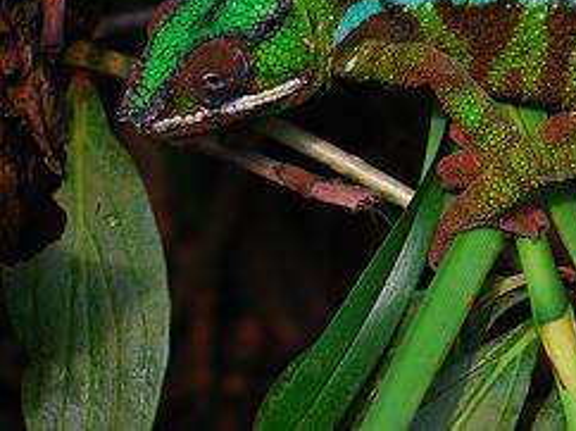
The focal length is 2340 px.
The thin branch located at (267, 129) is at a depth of 67.6 cm.
